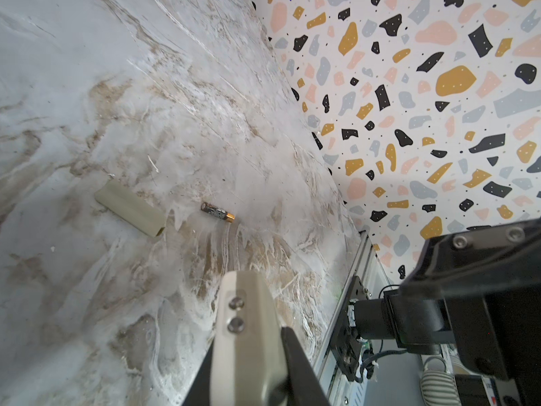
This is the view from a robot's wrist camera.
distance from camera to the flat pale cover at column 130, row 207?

189mm

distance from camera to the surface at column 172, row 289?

199mm

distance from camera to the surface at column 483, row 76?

528mm

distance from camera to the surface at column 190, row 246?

227mm

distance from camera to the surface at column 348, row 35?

602mm

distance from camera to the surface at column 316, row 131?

695mm

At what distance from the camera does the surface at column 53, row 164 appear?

161mm

